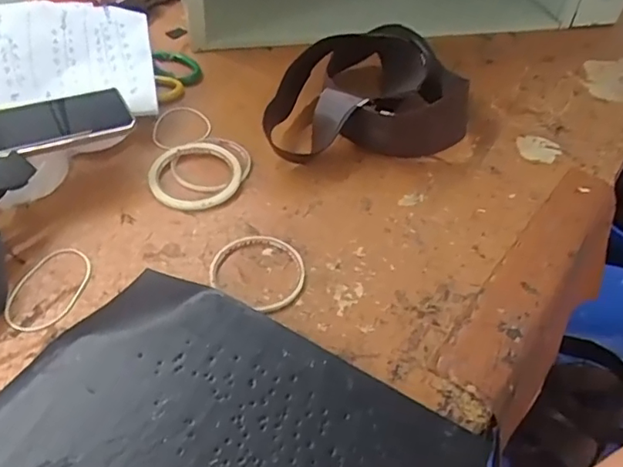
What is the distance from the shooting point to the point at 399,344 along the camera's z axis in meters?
0.478

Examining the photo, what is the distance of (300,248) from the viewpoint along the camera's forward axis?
539mm

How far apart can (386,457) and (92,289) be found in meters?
0.282

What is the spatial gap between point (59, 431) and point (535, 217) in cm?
46.9

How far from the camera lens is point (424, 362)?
46.8cm

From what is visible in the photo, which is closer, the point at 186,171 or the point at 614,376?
the point at 186,171

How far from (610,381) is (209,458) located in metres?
1.032

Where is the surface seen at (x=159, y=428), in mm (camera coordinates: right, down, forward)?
(-105, 135, 395)

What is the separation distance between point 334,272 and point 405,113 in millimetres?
194

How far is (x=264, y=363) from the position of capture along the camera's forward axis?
43.4 centimetres

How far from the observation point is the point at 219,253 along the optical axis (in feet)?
1.715

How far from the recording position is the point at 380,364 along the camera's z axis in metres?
0.464

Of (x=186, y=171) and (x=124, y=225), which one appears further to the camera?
(x=186, y=171)

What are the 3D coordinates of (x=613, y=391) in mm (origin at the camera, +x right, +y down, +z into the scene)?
(604, 316, 1149)

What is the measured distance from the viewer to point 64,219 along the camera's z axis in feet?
1.785

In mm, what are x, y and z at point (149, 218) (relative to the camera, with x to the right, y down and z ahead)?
(-158, -15, 560)

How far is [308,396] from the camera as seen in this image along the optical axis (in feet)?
1.370

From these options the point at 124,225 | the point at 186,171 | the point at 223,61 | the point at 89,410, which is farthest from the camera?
the point at 223,61

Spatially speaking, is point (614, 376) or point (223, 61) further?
point (614, 376)

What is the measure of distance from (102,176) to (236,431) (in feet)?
1.049

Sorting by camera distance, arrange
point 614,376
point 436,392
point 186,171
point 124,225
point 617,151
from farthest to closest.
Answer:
point 614,376, point 617,151, point 186,171, point 124,225, point 436,392

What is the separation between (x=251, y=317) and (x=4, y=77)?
0.394 meters

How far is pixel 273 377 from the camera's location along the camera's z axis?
1.400 feet
